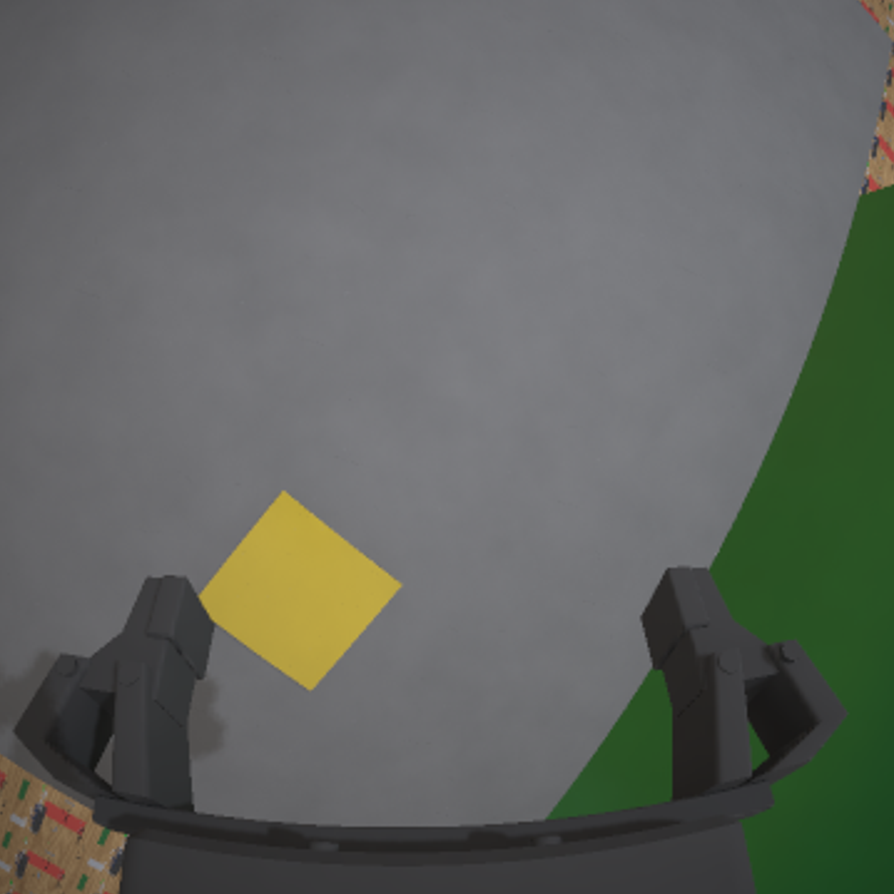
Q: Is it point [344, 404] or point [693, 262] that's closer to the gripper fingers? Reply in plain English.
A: It's point [344, 404].
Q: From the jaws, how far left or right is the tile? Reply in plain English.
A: My estimate is 88 mm left.
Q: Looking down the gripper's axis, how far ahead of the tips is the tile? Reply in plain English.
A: Looks like 135 mm.
